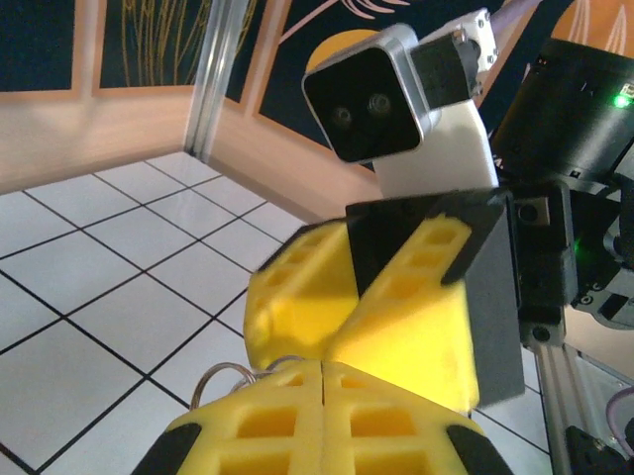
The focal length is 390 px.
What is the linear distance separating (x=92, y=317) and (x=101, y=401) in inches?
3.62

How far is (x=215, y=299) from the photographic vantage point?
0.46m

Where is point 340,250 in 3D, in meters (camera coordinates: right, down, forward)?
(0.010, 0.004, 0.152)

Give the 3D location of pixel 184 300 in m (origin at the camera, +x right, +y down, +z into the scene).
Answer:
(-0.146, 0.068, 0.437)

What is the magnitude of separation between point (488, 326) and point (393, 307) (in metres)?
0.03

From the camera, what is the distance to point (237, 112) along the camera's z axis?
0.75m

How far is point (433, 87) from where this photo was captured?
13.9 cm

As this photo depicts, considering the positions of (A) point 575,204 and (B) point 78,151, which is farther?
(B) point 78,151

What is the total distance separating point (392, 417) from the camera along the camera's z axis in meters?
0.07

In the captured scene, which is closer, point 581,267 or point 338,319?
point 338,319

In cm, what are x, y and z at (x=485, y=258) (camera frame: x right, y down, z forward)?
(4.6, 0.5, 10.5)

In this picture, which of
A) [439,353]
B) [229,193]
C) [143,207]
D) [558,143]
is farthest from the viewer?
[229,193]

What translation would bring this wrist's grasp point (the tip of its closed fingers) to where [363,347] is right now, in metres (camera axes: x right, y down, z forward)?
(0.010, -0.008, 0.001)

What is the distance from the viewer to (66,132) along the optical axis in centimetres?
53.2

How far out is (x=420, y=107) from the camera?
141 mm

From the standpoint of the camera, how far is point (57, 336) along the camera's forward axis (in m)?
0.34

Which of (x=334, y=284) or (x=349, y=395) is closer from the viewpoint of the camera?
(x=349, y=395)

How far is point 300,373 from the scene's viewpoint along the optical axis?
84 millimetres

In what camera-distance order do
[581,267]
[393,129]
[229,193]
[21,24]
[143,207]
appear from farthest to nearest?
[229,193] > [143,207] > [21,24] > [581,267] > [393,129]

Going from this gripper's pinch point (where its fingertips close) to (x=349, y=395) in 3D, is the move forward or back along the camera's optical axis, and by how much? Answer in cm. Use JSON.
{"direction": "back", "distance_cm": 1.9}

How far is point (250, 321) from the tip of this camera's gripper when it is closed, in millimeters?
36

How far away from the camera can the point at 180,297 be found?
436 millimetres

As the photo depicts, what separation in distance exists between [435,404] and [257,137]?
2.413 feet

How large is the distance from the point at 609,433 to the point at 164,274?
1.988 feet

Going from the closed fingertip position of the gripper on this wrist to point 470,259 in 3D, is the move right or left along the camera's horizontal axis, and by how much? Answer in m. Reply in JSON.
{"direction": "right", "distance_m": 0.039}

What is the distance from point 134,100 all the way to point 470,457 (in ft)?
2.24

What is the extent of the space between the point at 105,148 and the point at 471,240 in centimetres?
63.9
